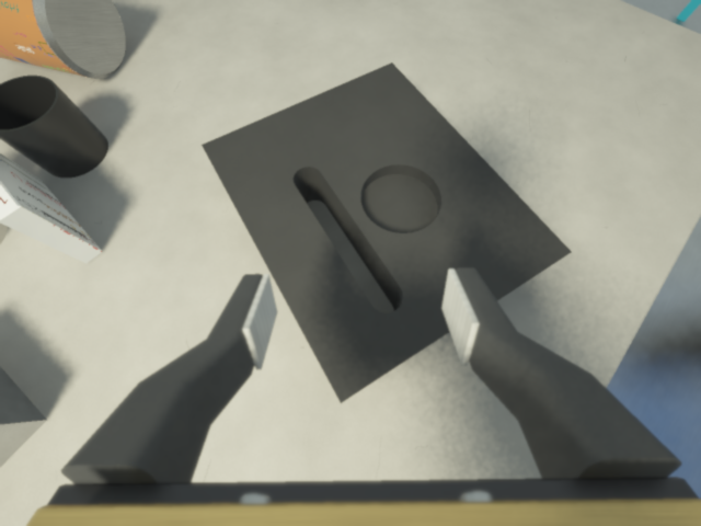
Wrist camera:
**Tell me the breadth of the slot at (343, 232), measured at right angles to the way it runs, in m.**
0.018 metres

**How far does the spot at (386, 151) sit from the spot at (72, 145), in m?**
0.221 metres

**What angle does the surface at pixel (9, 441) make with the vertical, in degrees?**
0 deg

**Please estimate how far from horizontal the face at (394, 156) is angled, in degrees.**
0 deg

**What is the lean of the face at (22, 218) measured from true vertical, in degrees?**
0 deg

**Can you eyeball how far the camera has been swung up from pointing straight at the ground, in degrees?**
22 deg

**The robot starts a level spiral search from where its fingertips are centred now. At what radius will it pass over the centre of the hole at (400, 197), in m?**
0.081 metres

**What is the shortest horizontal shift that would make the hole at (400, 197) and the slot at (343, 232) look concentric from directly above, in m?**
0.042 metres

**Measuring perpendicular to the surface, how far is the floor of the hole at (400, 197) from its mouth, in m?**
0.009 metres

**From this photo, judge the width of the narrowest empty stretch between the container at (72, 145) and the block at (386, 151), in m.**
0.098 metres

